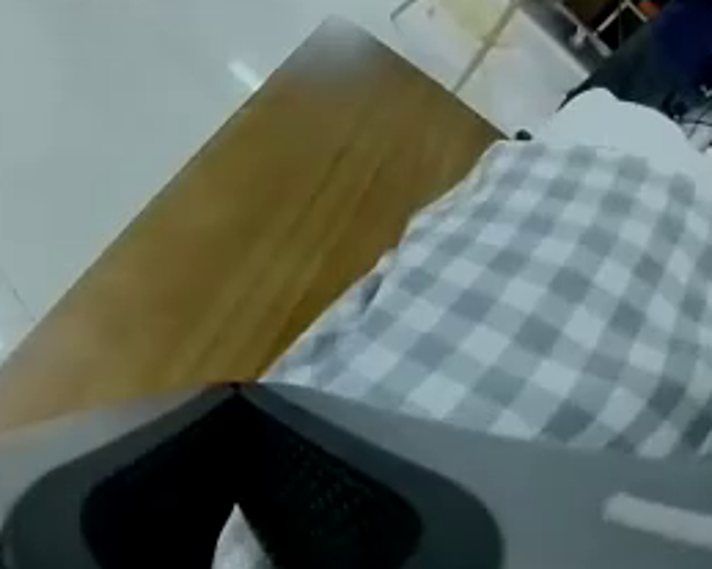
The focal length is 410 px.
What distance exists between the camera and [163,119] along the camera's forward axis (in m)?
1.055

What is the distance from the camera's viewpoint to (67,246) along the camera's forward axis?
859 mm

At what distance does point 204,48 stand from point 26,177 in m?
0.744

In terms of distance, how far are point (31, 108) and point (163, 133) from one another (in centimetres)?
40.6

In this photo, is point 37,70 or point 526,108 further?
point 526,108

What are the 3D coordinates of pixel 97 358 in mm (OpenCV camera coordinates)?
(-184, 63, 272)

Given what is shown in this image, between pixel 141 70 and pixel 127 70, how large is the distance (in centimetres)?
4.5

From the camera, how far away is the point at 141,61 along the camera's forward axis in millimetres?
1064

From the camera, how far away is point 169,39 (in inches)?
44.51

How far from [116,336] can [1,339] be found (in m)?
0.767

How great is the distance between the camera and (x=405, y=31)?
171.3 centimetres

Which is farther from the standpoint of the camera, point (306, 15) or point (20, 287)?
point (306, 15)

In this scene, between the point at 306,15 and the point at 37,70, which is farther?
the point at 306,15

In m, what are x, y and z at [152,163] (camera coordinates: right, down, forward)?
(-0.548, -0.322, 1.011)

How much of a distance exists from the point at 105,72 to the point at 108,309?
1.120 m

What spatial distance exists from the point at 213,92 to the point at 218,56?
0.167 metres

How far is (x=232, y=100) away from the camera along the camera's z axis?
1.181 metres

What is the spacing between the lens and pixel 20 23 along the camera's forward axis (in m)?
0.879

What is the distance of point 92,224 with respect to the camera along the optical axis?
89.8cm

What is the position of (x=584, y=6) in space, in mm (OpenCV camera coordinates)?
(1756, -1832, 2539)

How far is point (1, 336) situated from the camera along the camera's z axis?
741 millimetres
